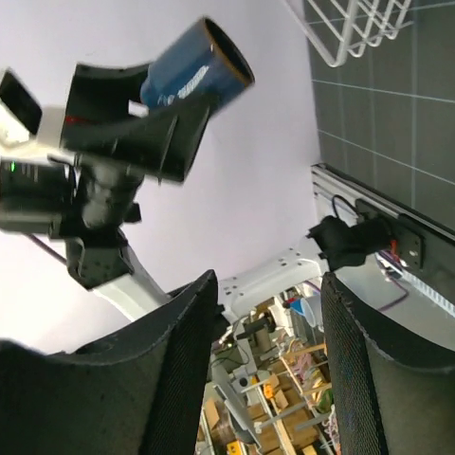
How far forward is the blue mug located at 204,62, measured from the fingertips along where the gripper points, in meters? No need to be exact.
0.18m.
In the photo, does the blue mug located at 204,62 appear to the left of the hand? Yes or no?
Yes.
